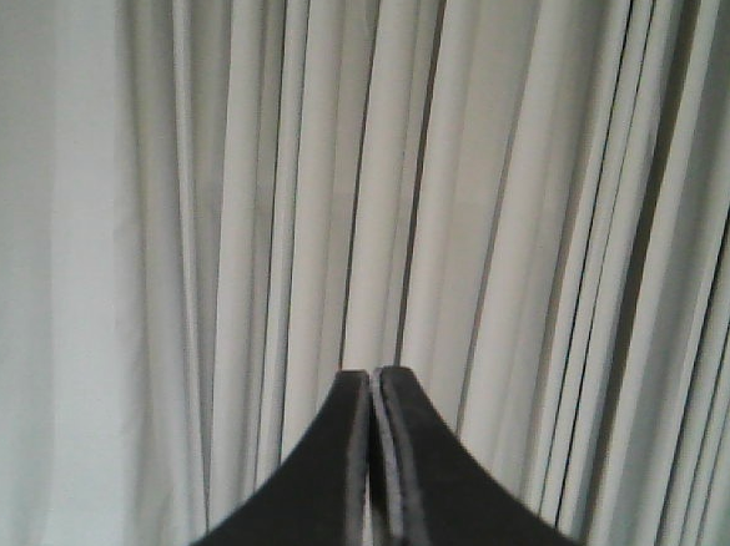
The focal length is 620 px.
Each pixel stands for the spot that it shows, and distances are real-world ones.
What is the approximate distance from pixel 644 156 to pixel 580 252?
0.181m

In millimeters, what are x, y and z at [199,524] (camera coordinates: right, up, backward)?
(-281, -428, -1072)

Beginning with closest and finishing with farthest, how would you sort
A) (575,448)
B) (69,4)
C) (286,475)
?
(286,475) → (69,4) → (575,448)

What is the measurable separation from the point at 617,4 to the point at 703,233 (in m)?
0.404

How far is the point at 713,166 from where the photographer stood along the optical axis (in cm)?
102.0

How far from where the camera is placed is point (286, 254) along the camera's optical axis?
0.995 meters

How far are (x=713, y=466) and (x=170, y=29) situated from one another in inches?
48.49

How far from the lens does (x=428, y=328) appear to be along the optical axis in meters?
1.015

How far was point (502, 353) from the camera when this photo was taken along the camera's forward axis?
3.384 feet

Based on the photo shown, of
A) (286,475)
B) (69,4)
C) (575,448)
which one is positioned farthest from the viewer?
(575,448)

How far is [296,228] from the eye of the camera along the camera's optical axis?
98.2 cm

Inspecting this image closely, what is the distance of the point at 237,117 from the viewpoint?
944 mm

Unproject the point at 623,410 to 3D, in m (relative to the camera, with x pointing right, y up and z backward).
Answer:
(0.440, -0.235, -1.058)

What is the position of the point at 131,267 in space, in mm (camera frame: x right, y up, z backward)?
(-378, 9, -1013)

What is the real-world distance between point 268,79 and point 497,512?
3.115ft

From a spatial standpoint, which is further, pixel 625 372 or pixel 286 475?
pixel 625 372

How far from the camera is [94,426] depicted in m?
1.109

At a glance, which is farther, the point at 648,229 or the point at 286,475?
the point at 648,229

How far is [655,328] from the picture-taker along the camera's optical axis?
106.1cm

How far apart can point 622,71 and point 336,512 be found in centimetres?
107.2

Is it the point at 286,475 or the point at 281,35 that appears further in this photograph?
the point at 281,35

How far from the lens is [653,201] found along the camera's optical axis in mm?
971

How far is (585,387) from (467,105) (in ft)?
1.703
